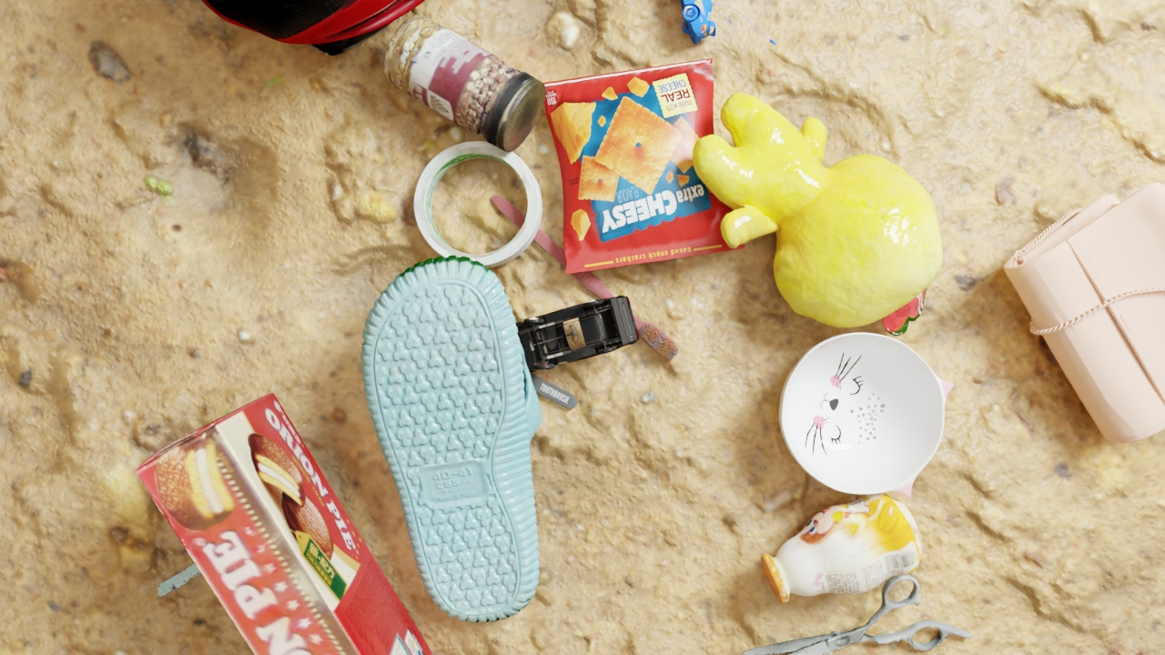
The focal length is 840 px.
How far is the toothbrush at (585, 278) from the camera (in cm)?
62.8
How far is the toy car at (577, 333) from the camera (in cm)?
61.0
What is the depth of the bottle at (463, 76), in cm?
60.0
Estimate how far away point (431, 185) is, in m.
0.612
